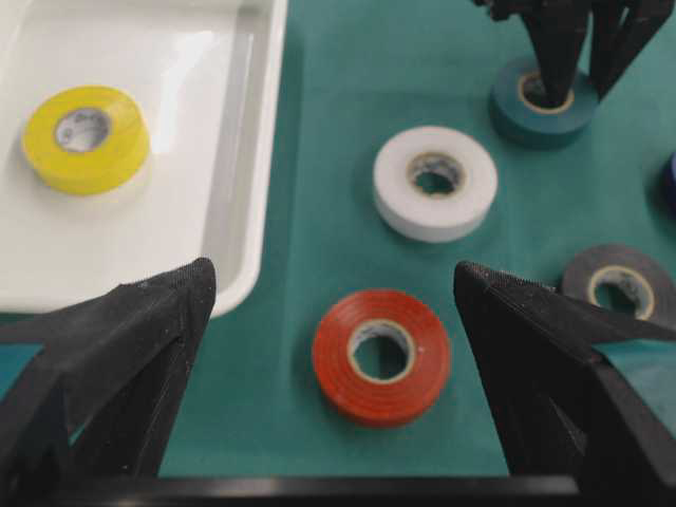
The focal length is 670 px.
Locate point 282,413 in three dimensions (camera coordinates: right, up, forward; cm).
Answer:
(-2.4, -8.9, 36.3)

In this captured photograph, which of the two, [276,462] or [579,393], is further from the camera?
[276,462]

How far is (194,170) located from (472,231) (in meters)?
0.182

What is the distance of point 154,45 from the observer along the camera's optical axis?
0.488m

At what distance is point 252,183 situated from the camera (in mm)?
385

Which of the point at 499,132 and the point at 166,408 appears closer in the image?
the point at 166,408

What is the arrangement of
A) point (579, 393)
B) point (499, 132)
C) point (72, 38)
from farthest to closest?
point (72, 38)
point (499, 132)
point (579, 393)

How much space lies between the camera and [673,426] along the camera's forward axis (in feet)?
0.293

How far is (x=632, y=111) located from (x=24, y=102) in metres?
0.422

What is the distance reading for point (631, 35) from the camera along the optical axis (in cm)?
41.0

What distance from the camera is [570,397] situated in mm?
104

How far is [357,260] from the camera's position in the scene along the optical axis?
1.339 feet

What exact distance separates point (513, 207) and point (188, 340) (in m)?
0.322

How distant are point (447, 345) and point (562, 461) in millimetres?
241

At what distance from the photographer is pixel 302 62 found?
485 millimetres

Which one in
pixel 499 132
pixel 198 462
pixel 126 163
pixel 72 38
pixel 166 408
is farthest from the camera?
pixel 72 38

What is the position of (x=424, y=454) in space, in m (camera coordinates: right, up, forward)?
(0.051, -0.109, 0.354)

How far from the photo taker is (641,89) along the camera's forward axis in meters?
0.479

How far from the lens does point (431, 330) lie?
1.205 ft

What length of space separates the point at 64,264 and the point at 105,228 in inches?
1.26

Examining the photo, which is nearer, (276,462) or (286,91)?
(276,462)

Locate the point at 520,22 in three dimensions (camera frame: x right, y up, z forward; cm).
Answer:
(14.6, 17.2, 50.8)

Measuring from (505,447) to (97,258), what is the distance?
0.323 m
